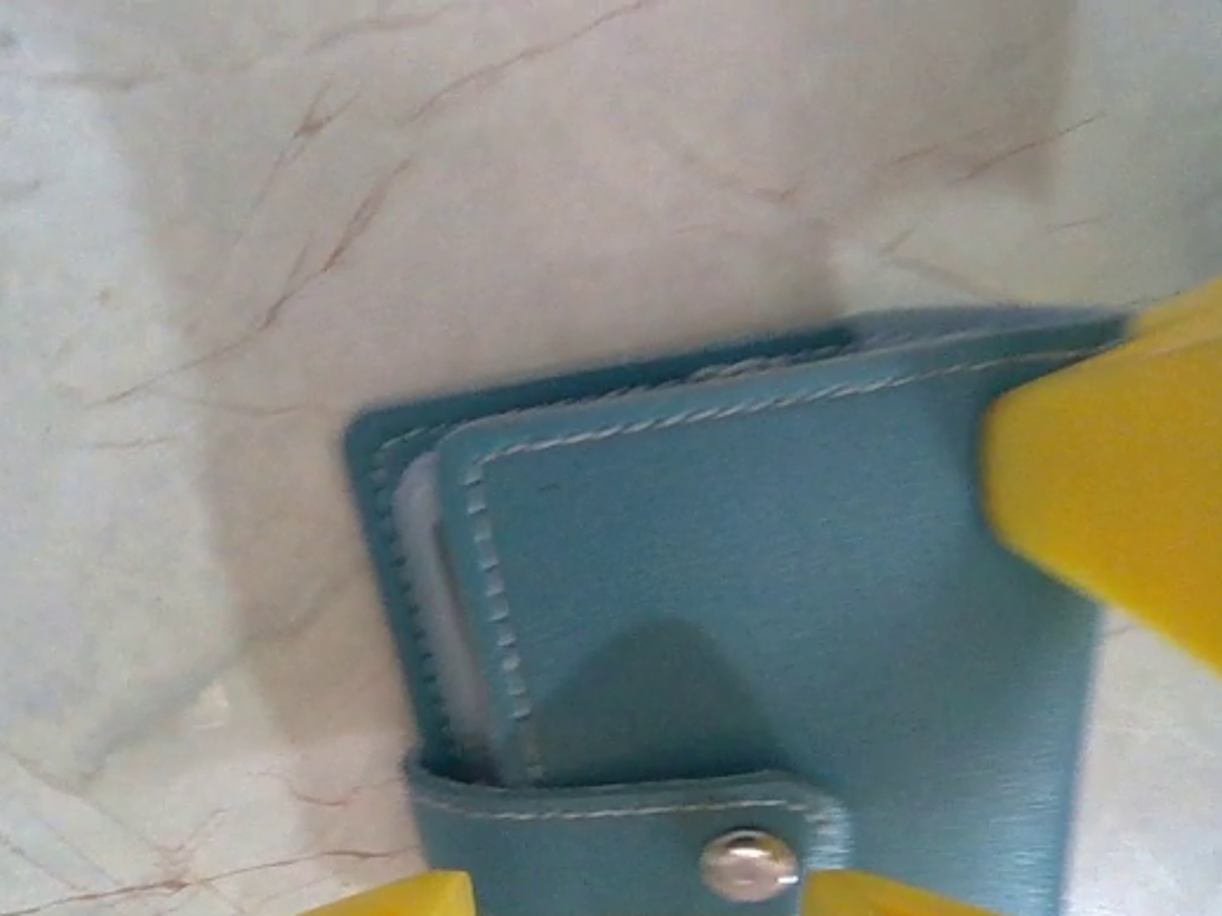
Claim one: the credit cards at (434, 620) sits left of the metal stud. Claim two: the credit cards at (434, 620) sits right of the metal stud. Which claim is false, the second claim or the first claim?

the second claim

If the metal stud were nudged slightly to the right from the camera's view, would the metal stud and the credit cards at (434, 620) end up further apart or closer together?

further apart

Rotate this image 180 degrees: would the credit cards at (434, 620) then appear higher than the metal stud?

no

